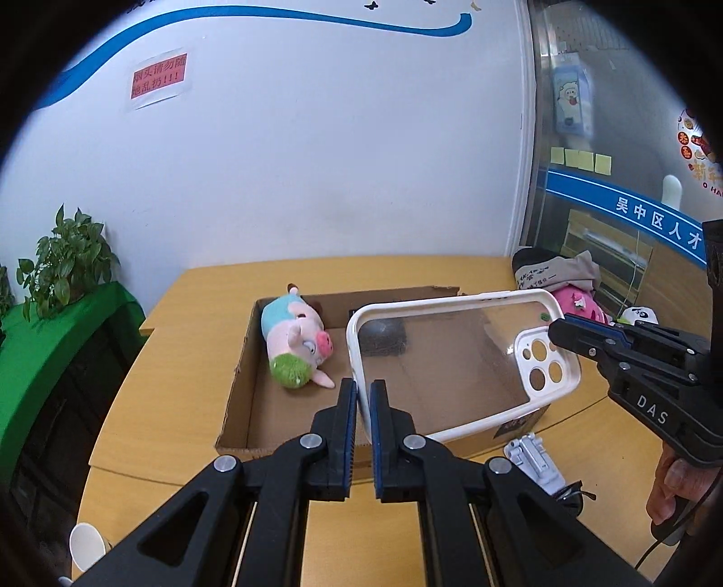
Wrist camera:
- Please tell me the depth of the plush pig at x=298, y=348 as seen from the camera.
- I'd estimate 40.0 centimetres.
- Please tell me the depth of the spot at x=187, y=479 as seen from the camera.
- I'd estimate 26.9 centimetres.
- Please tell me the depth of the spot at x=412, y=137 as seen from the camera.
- I'd estimate 81.0 centimetres.
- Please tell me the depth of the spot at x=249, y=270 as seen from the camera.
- I'd estimate 86.5 centimetres.
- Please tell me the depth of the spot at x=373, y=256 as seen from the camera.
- I'd estimate 100.7 centimetres.
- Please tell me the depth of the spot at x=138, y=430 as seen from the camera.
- I'd estimate 31.1 centimetres.
